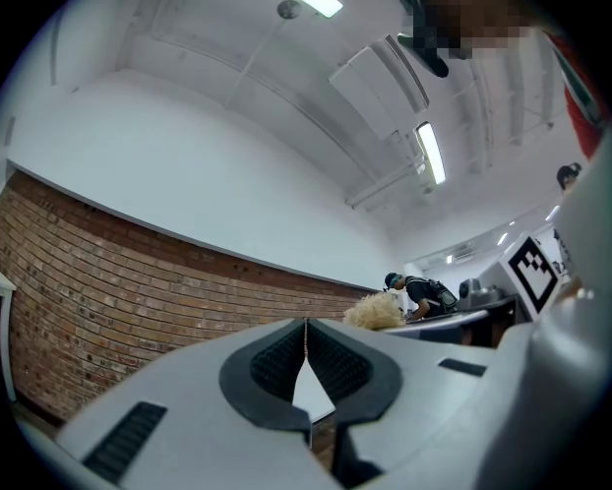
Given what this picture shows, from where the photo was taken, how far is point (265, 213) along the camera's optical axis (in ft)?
4.11

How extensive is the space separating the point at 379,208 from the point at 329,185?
61.67 inches

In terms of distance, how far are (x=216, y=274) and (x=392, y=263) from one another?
3607mm

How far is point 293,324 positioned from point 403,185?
11.650ft

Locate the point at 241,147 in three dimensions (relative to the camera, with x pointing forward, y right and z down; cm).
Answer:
(131.6, -66.8, -102.3)

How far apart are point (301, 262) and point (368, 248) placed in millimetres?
1644

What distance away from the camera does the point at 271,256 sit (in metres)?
1.14

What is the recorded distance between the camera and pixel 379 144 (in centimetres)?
202.8

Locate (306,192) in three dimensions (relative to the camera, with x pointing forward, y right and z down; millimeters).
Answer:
(1812, 7, -664)

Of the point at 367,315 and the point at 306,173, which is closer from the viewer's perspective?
the point at 367,315

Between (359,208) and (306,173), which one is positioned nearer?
(306,173)

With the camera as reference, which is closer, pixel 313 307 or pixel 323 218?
pixel 313 307

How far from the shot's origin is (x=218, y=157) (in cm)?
108.9

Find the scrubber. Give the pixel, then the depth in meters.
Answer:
[375,312], 0.125 meters

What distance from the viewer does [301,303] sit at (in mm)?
1345

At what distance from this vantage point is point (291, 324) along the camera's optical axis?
0.10 m

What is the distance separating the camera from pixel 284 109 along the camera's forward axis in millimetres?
1523

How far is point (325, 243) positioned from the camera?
169.1cm
